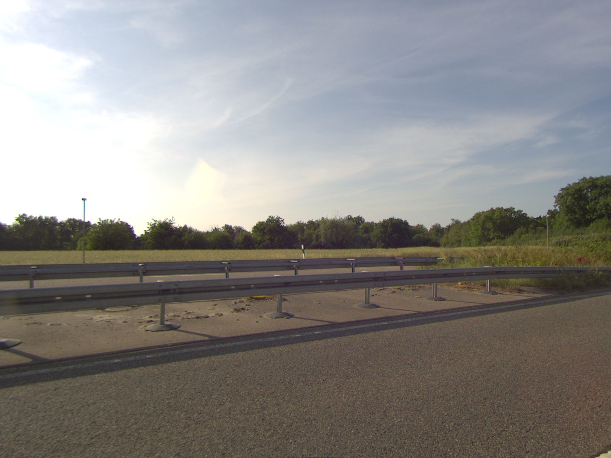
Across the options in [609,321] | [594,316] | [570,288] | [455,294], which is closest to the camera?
[609,321]

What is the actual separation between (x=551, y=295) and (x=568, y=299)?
1.57ft

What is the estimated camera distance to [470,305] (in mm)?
7546

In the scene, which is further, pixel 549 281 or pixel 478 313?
pixel 549 281

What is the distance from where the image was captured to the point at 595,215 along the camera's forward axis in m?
77.9

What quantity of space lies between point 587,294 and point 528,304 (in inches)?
103

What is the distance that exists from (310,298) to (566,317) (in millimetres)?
4791

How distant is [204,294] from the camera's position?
5.77 metres

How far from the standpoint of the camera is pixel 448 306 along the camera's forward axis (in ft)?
24.4

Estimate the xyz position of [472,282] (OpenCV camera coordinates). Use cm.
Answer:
(475, 145, 1052)

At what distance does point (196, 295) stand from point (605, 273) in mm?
12839

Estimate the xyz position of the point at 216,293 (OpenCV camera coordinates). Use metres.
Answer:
(-1.38, 0.96, 5.88)

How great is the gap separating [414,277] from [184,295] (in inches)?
189

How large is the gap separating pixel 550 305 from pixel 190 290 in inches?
278

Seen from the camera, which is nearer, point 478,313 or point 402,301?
point 478,313

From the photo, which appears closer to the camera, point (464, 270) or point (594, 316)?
point (594, 316)

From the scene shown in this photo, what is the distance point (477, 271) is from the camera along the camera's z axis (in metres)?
9.04

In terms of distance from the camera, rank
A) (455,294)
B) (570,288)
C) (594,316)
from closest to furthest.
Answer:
(594,316) < (455,294) < (570,288)

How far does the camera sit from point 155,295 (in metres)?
5.42

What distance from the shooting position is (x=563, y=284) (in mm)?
10018

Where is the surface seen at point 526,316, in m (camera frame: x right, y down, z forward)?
(3.93, 1.49, 6.56)

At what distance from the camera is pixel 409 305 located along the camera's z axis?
7.43 m

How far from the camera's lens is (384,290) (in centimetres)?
929
